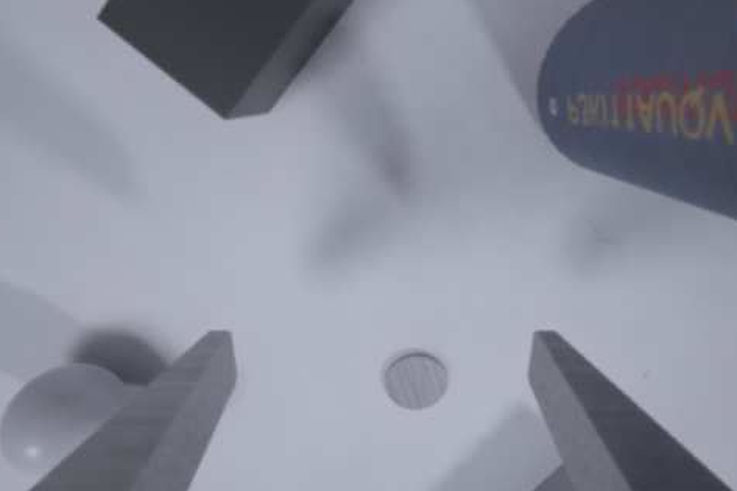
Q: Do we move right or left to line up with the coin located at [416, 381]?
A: right
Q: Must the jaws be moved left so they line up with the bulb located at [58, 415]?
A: yes
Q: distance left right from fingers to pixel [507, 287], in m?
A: right 0.044 m
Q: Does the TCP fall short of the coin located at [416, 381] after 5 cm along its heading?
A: no
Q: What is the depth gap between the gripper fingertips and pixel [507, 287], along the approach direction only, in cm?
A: roughly 3.8 cm
